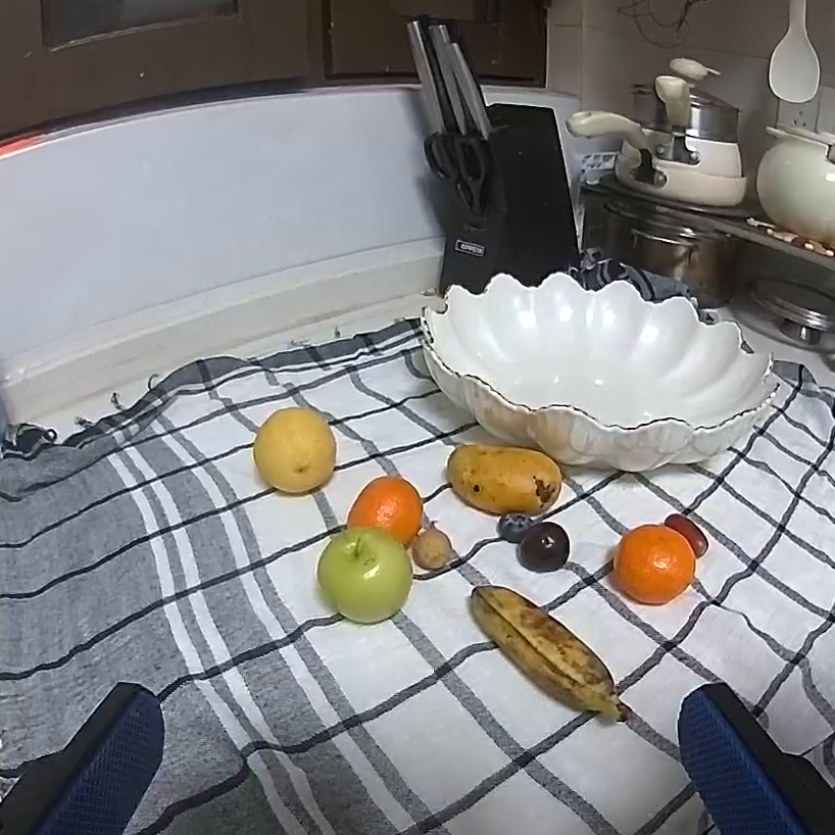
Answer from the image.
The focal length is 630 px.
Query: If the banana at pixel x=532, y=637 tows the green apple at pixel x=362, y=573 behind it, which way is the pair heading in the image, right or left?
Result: Right.
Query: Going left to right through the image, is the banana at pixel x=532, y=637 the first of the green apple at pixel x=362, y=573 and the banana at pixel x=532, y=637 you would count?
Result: No.
